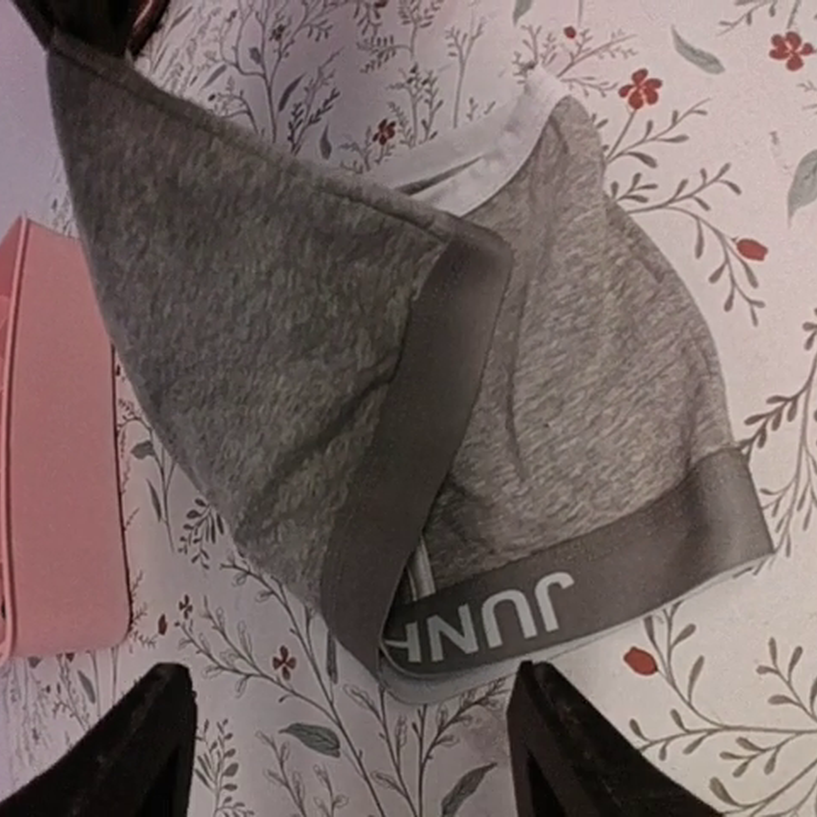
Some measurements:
- the pink divided tray @ (24, 446) along-axis offset from the fingertips: 7.6 in
- the pink divided tray @ (24, 446) L-R distance from jaws: 7.4 in left
